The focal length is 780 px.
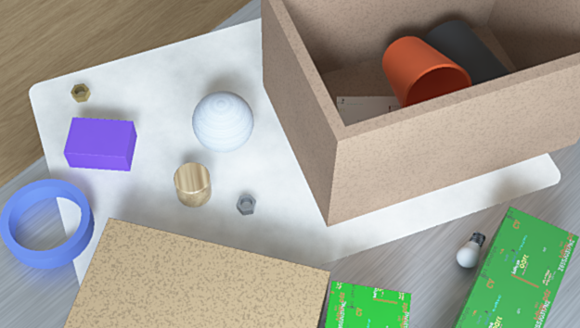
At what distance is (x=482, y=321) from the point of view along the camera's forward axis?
0.700 metres

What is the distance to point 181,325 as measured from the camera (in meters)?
0.696

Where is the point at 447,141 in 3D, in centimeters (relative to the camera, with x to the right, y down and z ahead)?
(15.3, -2.2, 76.1)

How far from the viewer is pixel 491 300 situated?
0.710 m

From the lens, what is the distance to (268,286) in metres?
0.716

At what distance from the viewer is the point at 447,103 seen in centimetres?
70.4

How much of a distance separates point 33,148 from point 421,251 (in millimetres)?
1119

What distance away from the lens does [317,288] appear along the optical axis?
0.716 metres

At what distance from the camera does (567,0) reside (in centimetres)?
79.9

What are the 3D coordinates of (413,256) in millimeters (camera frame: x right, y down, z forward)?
(128, 96, 812)

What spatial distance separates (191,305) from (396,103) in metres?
0.333

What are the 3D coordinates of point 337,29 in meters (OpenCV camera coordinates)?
(0.052, -0.149, 0.866)

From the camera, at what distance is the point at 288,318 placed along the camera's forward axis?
0.701 meters

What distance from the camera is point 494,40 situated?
0.957m

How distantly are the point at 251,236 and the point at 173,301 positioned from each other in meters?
0.140
